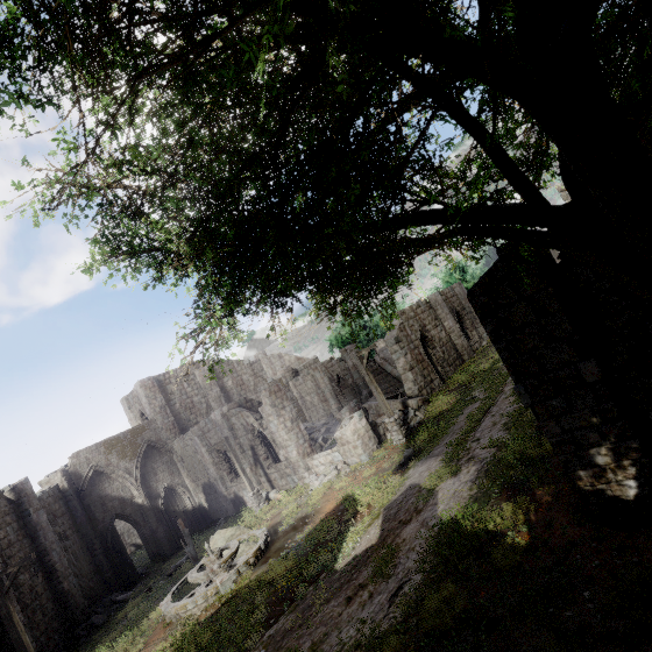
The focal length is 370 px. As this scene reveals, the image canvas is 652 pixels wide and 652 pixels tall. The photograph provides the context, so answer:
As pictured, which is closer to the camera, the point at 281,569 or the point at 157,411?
the point at 281,569

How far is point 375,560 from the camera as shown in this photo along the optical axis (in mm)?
8946

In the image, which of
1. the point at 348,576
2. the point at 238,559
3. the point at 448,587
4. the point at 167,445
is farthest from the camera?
the point at 167,445

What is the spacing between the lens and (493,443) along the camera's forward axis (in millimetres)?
11193

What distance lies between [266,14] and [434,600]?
8240mm

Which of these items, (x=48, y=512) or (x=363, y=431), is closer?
(x=363, y=431)

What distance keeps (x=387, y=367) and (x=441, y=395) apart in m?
12.0

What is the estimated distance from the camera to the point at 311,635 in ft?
25.0

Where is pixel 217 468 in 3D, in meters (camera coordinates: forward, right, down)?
(27.57, -7.99, 10.65)

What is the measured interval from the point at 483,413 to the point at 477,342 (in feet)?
57.2

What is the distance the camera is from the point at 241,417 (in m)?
23.8

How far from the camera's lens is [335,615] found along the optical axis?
7797 millimetres

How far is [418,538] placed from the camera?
28.7 ft

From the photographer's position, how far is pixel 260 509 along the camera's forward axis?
64.5 feet

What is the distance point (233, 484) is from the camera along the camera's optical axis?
26.8 meters

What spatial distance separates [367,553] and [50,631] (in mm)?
18694

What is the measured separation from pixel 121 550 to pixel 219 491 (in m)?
7.14

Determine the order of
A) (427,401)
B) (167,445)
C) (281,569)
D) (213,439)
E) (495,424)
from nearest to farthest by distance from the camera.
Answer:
(281,569)
(495,424)
(427,401)
(213,439)
(167,445)

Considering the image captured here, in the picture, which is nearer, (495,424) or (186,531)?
(495,424)

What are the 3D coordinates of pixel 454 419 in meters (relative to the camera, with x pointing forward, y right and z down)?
(15.90, 5.63, 4.13)

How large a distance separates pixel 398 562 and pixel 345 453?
32.7 feet

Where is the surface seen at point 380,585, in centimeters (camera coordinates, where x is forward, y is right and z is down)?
(791, 120, 567)

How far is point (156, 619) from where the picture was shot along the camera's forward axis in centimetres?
1354
